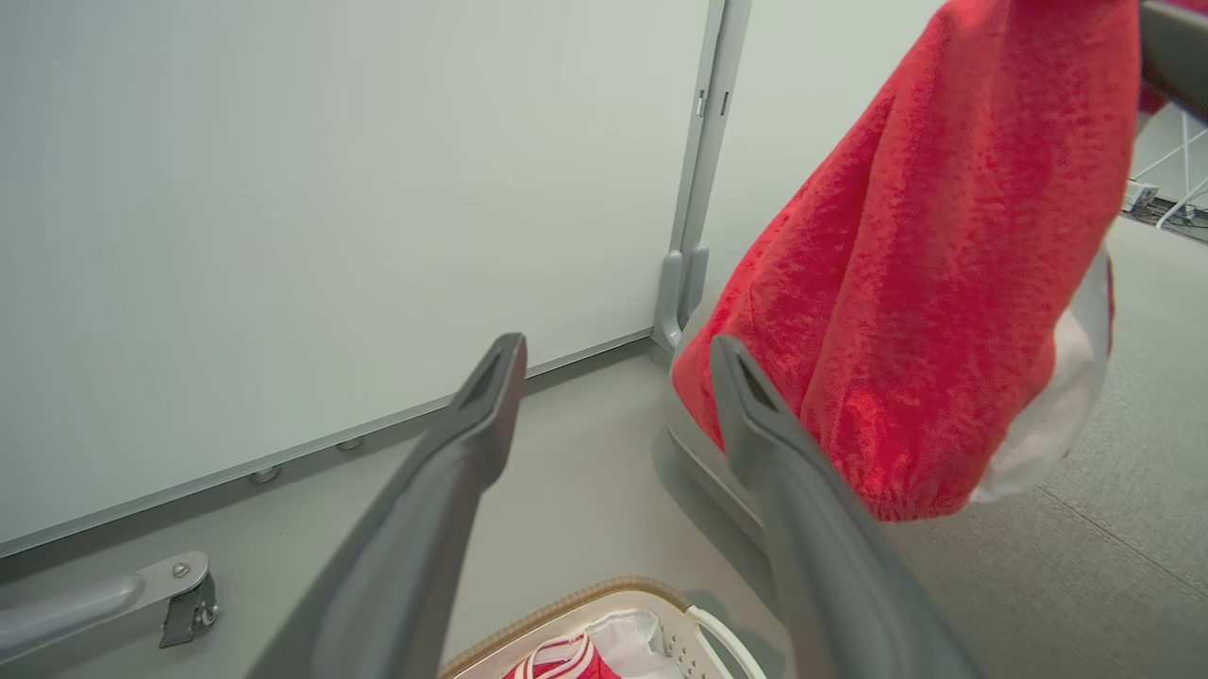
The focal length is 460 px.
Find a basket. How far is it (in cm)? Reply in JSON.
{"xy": [484, 654], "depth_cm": 35.4}
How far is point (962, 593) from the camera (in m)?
0.34
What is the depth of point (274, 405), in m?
0.54
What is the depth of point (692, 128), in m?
0.72
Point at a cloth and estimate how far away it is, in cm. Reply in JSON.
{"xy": [916, 303], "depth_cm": 16.2}
